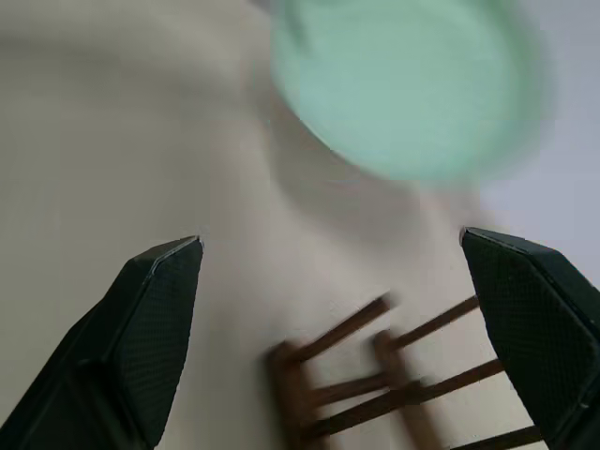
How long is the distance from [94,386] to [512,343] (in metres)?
0.081

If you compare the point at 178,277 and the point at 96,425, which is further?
the point at 178,277

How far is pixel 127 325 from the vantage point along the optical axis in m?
0.061

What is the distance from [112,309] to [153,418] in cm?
2.3

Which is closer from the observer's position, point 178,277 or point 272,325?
point 178,277

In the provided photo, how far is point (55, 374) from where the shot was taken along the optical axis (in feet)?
0.179

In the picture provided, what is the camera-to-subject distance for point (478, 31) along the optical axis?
294mm

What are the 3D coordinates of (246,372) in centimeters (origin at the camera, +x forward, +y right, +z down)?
(20.5, -2.7, 8.2)

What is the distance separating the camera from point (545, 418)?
68mm

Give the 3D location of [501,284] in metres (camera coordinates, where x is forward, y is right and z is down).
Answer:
(0.082, 0.046, 0.013)

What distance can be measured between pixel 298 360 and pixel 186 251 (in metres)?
0.145

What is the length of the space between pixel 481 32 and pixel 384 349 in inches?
10.26

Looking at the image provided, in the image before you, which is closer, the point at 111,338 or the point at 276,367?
the point at 111,338

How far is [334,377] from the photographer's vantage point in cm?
23.5

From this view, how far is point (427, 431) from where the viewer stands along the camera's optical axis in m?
0.242

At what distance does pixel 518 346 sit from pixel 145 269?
7.8cm

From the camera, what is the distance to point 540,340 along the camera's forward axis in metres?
0.069

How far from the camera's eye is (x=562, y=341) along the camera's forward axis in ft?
0.206

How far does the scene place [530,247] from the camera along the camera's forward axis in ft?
0.255

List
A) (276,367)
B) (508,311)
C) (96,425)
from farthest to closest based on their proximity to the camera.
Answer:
(276,367), (508,311), (96,425)

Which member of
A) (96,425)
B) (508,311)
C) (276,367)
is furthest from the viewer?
(276,367)

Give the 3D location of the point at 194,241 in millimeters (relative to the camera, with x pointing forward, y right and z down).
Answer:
(95, -26, 4)
